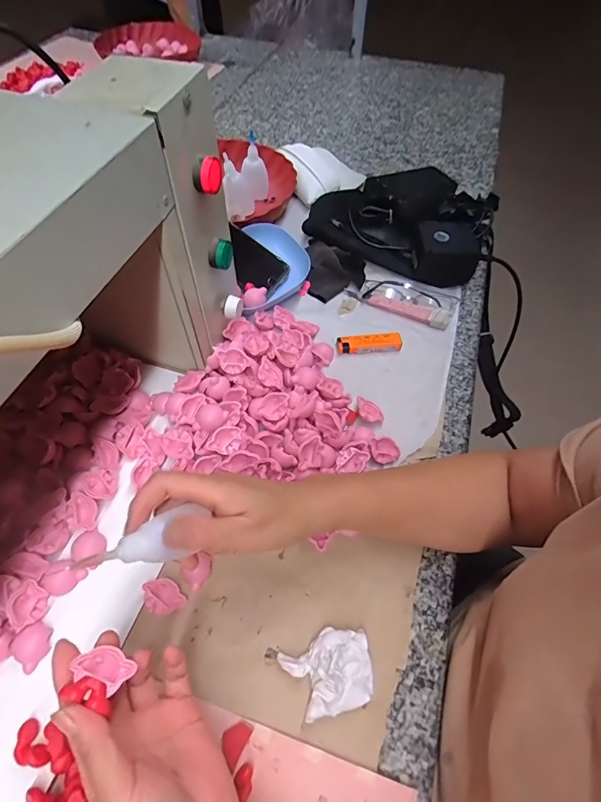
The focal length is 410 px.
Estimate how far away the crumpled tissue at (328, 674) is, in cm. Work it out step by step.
Opposite edges: (281, 668), (365, 633)
Physical span ≈ 7.3 cm
Span in the image = √((365 - 281)² + (668 - 633)²) = 91 px
Depth = focal length · physical span / span in the image = 410 · 7.3 / 91 = 32.9 cm
